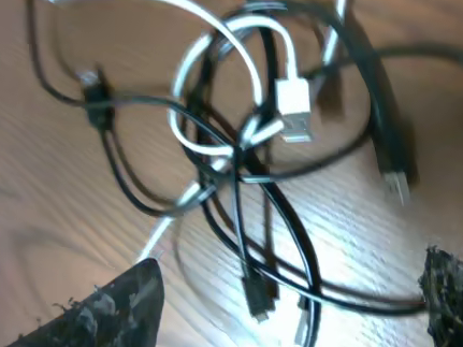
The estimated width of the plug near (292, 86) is 1.4cm.
